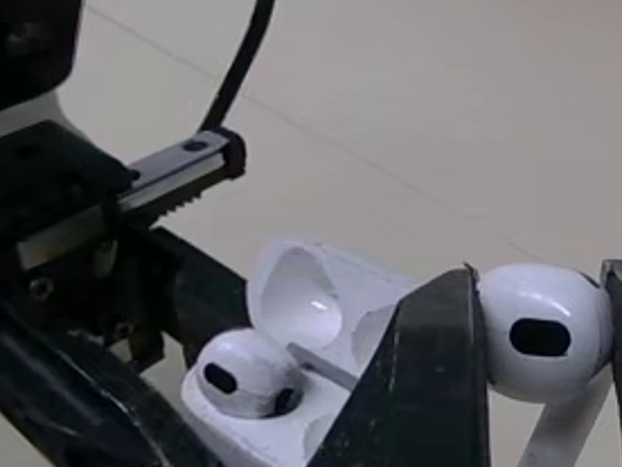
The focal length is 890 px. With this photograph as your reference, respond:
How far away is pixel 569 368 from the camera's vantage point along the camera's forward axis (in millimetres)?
93

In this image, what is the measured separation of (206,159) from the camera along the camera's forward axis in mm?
241

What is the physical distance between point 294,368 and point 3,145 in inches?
4.02

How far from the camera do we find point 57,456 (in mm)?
160

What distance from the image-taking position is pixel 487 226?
0.433 metres

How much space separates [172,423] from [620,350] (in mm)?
85

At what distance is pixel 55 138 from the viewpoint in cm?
21.8

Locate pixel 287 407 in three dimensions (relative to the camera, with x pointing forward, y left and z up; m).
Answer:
(0.144, 0.003, -0.027)

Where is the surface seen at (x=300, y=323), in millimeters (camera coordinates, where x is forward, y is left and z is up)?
(153, 1, -15)

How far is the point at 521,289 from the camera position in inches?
3.71

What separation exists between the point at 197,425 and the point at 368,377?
0.076 metres

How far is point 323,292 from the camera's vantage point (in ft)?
0.504

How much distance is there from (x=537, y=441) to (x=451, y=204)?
0.349 metres

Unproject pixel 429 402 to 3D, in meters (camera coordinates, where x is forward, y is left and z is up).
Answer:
(0.072, -0.010, -0.014)

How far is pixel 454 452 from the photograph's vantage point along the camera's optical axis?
0.067 meters

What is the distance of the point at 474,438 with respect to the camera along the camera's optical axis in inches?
2.67
